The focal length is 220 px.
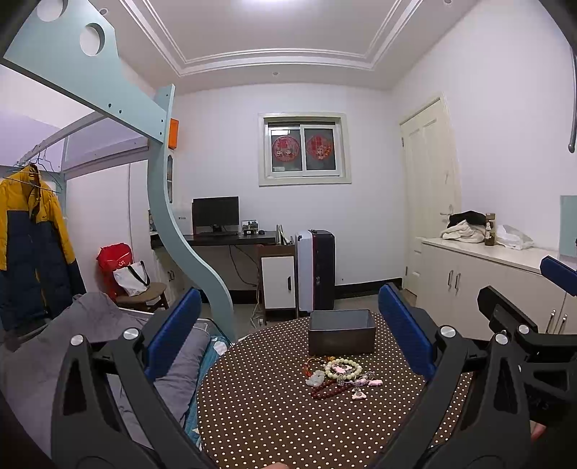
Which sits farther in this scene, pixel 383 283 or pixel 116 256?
pixel 383 283

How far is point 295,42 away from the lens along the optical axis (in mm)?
1714

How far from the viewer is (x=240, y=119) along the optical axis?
2.33 metres

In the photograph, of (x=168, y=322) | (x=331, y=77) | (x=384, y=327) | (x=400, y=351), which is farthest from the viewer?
(x=331, y=77)

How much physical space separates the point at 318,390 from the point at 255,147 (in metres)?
2.38

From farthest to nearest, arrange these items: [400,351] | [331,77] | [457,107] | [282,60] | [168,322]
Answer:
[331,77]
[282,60]
[457,107]
[400,351]
[168,322]

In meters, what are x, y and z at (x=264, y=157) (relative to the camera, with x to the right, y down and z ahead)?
(-0.278, -0.726, 2.389)

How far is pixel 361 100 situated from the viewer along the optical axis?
94.21 inches

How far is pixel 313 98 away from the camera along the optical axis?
93.18 inches

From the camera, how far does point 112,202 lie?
57.71 inches

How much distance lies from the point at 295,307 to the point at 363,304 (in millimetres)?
790

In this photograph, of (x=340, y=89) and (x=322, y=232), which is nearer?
(x=322, y=232)

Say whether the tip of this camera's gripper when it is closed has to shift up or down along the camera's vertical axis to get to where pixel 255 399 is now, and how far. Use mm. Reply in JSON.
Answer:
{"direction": "down", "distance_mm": 259}

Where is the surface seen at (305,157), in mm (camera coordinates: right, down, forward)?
(182, -747, 2479)

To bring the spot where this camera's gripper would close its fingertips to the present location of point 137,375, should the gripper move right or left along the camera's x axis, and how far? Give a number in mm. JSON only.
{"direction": "left", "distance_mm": 46}

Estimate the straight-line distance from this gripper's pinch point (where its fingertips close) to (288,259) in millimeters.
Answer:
1674

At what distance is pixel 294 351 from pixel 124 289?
4.966 ft

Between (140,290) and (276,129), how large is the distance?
2.16 m

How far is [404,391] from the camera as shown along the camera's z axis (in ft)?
0.85

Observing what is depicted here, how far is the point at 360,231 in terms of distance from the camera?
2.46 meters

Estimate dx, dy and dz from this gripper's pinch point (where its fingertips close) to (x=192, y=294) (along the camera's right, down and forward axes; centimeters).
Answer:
(-4.9, 0.1, -3.0)

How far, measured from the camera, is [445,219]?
5.490ft

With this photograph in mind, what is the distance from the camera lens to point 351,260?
2.46 metres

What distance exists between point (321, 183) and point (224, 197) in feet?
3.52

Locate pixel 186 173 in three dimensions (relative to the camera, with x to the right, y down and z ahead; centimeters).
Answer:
(-116.9, -56.4, 229.5)

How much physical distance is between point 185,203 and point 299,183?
1288mm

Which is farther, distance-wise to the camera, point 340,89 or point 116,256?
point 340,89
